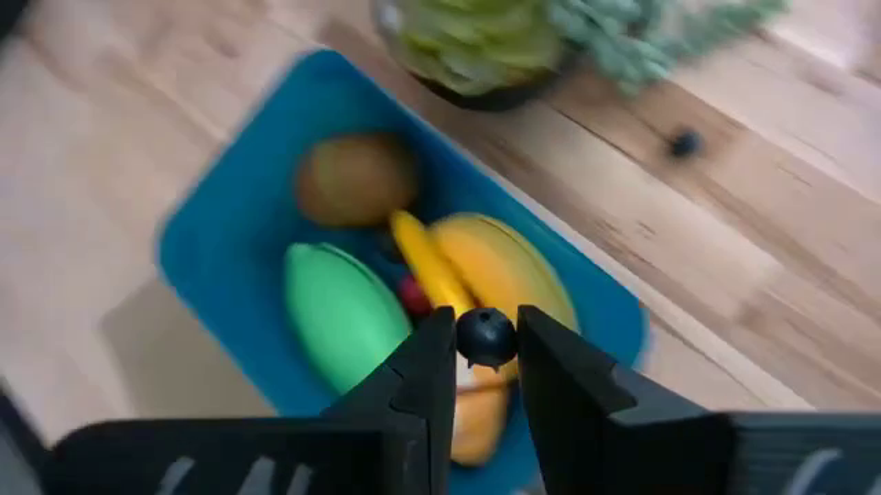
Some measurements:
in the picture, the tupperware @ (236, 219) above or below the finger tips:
above
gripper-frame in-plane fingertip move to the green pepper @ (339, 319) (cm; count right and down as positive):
-6.1, 4.5
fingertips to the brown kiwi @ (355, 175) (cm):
11.7
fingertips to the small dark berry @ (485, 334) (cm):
1.0
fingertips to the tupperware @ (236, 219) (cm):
16.5
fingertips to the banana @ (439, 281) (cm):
9.2
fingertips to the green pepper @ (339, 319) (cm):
11.1
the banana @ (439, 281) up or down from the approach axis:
down
